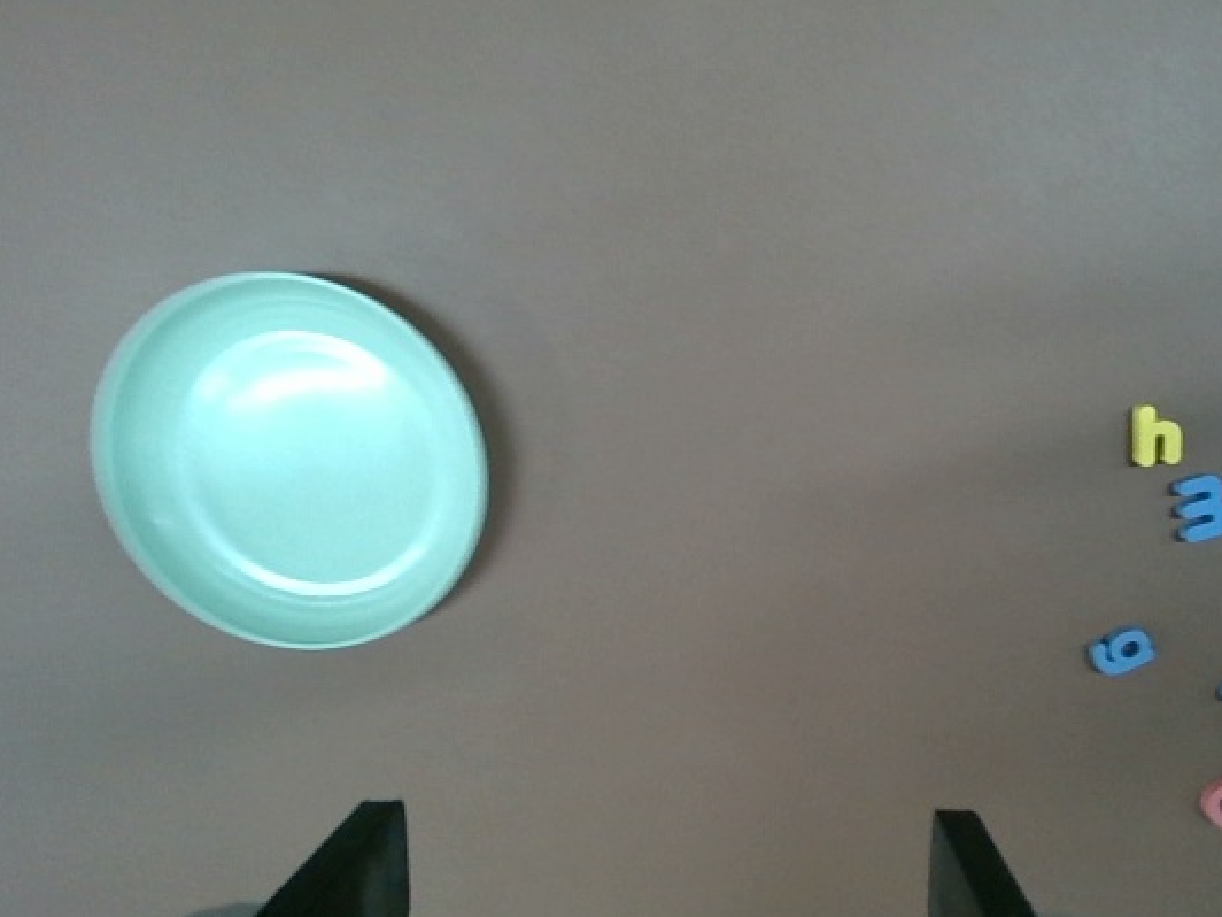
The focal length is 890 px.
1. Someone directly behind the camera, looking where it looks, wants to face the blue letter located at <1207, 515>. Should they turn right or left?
right
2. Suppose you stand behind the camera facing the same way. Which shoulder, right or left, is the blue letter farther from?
left
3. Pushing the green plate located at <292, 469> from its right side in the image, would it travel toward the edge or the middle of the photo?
the edge
